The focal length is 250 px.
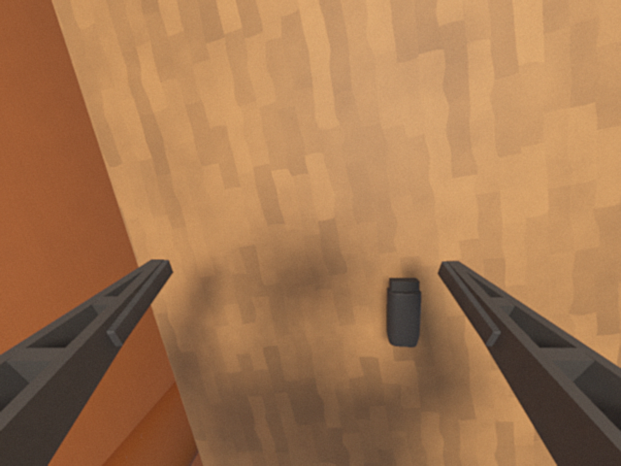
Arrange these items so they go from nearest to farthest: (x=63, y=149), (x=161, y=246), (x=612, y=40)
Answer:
1. (x=612, y=40)
2. (x=161, y=246)
3. (x=63, y=149)

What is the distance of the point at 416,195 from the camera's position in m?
0.137

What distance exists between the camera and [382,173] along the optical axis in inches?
5.41

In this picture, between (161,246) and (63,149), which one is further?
(63,149)

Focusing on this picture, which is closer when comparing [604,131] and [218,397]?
[604,131]

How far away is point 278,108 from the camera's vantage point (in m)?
0.139

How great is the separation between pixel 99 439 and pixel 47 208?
1.329 ft

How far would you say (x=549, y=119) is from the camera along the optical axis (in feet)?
0.397

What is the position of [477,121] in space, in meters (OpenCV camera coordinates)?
(0.085, -0.056, 0.126)

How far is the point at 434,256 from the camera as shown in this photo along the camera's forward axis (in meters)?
0.142

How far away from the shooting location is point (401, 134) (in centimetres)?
13.2

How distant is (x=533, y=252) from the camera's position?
5.27 inches

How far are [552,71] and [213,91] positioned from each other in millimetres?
171

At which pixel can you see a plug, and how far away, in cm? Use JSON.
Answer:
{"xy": [404, 312], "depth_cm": 13.9}

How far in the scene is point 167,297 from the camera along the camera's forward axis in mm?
176

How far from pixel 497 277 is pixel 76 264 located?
1.969 feet

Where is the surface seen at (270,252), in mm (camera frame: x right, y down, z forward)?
(-25, 13, 157)

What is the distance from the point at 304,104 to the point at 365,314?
128mm
